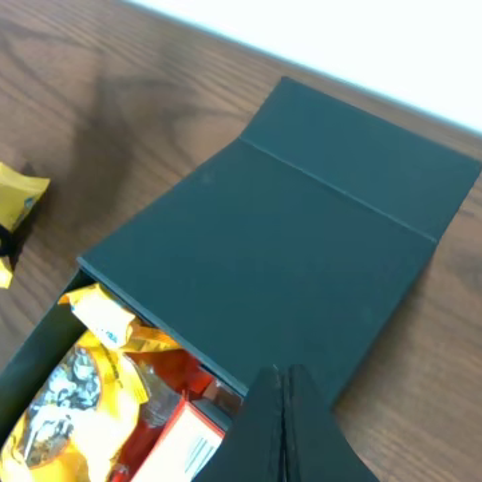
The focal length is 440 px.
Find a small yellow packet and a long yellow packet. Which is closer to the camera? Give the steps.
Small yellow packet: pixel (110, 320), depth ≈ 29.6 cm
Long yellow packet: pixel (11, 192), depth ≈ 41.7 cm
Depths: 29.6 < 41.7
Answer: small yellow packet
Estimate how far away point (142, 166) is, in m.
0.424
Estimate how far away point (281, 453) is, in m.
0.063
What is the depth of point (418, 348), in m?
0.319
